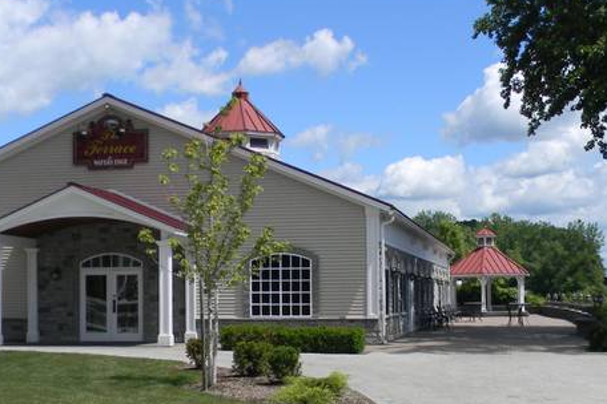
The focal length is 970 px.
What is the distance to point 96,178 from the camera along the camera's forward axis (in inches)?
1087

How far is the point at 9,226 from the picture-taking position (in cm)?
2473

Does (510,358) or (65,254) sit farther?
(65,254)

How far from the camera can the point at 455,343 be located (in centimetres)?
2793

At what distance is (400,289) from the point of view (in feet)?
103

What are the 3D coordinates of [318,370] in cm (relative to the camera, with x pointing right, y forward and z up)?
(30, 1862, -327)

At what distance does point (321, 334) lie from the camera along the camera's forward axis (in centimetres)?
2378

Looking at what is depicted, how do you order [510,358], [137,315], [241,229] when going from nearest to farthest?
[241,229] → [510,358] → [137,315]

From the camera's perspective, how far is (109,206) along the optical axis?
24.3 m

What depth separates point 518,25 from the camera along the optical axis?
28.7m

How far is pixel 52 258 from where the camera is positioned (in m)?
27.1

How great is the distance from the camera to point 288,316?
1030 inches

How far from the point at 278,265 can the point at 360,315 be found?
2.61 m

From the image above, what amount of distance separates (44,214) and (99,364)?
29.3ft

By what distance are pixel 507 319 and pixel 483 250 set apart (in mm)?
3771

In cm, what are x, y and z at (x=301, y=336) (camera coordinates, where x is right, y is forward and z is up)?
(-5, 2350, -330)

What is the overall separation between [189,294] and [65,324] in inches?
158

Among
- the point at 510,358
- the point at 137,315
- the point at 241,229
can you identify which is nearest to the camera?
the point at 241,229

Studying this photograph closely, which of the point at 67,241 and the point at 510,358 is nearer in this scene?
the point at 510,358

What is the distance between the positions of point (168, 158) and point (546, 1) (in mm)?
16056

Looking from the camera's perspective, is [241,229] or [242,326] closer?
[241,229]

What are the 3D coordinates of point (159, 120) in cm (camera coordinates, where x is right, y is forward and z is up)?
(-401, 2708, 225)

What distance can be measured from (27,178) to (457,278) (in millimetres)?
27447
